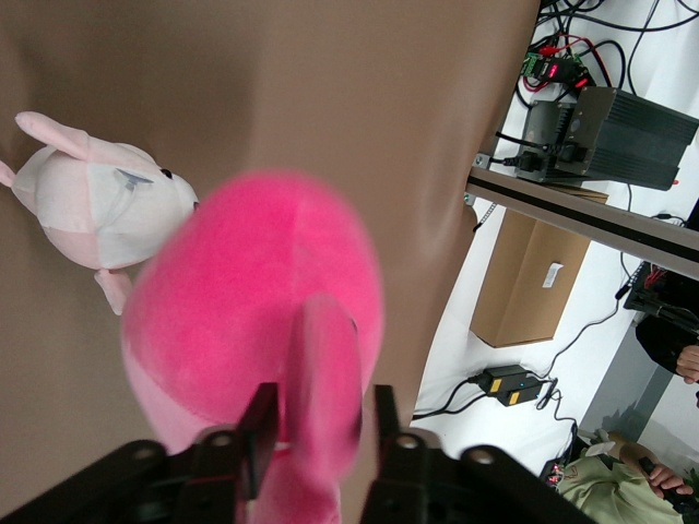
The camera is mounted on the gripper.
Compared with the pale pink-and-white puppy plush at 93,201, is the spot at 241,296 closer to the camera? (Y/N) Answer: Y
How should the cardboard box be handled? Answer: Lift it with support from underneath and avoid squeezing its sides so it doesn't get crushed.
What distance separates pixel 227,224 from the camera? Answer: Roughly 20.5cm.
Using depth, how far is pixel 453,504 from the pale pink-and-white puppy plush at 93,201? Answer: 29.7cm or so.
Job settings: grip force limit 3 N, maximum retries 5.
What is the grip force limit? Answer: 3 N
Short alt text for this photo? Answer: Robot gripper at plush toys on a brown surface
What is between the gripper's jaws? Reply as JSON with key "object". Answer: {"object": "hot-pink plush toy"}
